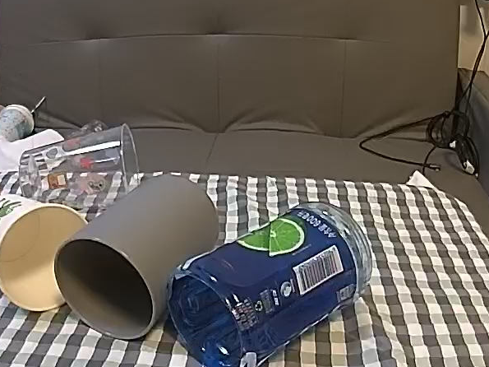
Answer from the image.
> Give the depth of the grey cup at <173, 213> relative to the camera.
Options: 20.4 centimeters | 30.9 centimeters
30.9 centimeters
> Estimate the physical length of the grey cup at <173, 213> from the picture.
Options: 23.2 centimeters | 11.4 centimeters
11.4 centimeters
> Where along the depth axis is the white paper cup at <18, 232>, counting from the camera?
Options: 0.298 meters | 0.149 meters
0.298 meters
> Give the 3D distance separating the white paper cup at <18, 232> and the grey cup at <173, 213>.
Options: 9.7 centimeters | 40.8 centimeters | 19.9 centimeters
9.7 centimeters
